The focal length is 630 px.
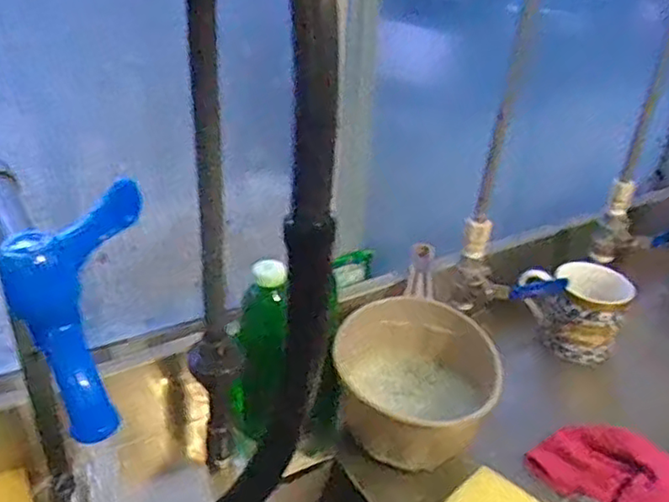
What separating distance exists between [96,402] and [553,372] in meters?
0.731

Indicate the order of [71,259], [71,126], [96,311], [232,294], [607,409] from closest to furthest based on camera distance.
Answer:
[71,259], [232,294], [71,126], [96,311], [607,409]

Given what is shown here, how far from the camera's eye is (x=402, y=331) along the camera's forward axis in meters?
0.747

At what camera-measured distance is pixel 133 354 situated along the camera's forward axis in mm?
783

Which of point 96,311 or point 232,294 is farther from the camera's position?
point 96,311

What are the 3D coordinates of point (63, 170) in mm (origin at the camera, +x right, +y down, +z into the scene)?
(-277, -82, 634)

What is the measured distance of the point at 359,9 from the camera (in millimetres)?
707

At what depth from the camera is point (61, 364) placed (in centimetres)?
26.2

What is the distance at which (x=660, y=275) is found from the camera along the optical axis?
101.2 centimetres

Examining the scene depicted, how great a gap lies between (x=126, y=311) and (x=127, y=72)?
0.926 feet

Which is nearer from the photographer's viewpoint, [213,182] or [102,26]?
[213,182]

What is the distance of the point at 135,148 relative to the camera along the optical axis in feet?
2.190

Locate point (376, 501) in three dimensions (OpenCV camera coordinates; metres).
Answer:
(0.041, 0.245, 0.620)

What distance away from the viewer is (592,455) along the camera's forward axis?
661mm

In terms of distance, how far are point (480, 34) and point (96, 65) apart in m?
1.061

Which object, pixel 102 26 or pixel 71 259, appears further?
pixel 102 26

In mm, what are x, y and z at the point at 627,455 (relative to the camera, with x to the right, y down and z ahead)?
(295, 206, 651)

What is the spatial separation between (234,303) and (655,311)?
77.5 cm

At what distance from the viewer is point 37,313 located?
258 millimetres

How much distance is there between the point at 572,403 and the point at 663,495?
0.255m

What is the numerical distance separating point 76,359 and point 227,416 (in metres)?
0.373

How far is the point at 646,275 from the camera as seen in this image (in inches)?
40.37

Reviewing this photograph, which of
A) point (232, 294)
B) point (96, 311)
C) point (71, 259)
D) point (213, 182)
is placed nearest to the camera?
point (71, 259)
